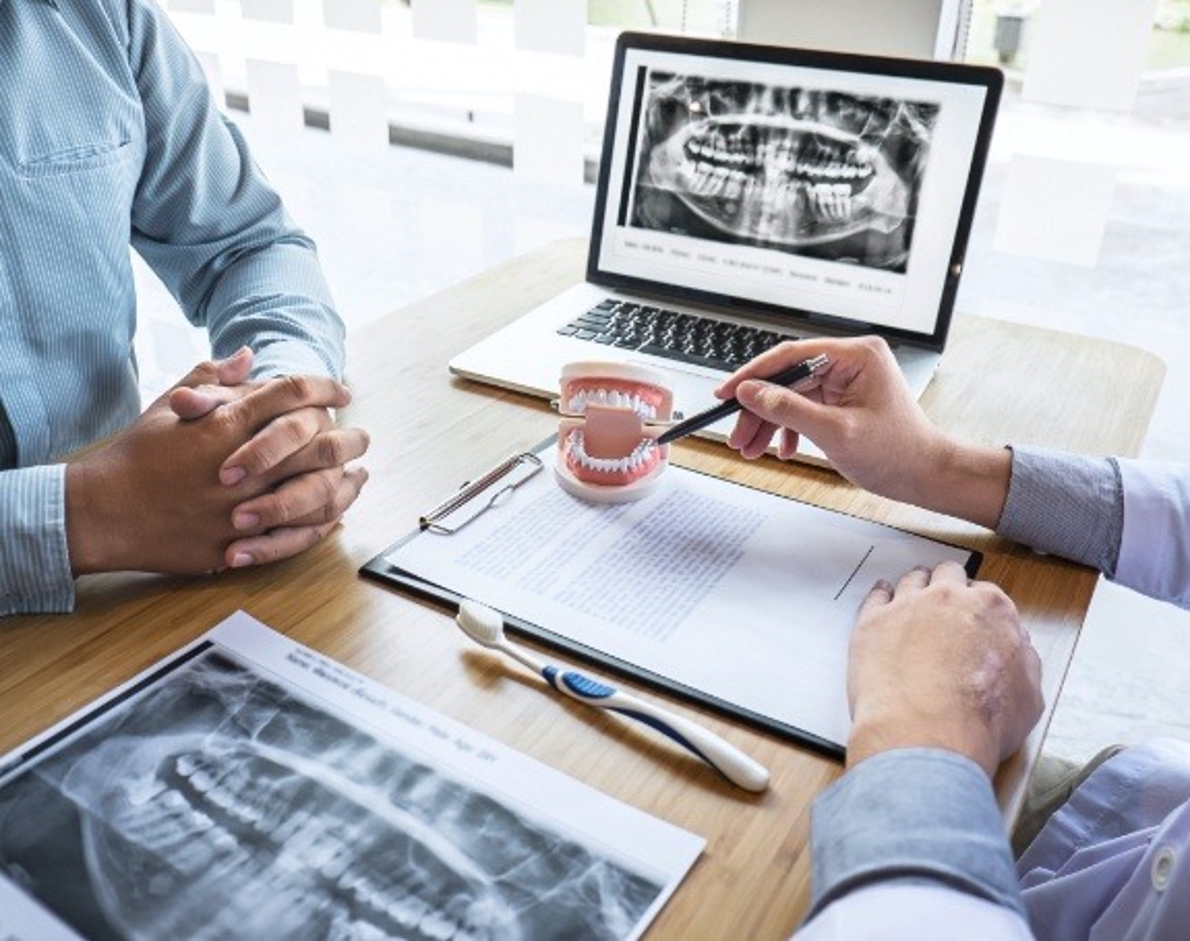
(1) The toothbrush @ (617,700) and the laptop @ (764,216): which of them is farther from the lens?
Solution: the laptop
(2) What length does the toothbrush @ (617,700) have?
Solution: 0.2 meters
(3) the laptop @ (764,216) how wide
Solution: 0.3 meters
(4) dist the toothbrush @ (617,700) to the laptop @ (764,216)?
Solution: 0.5 meters
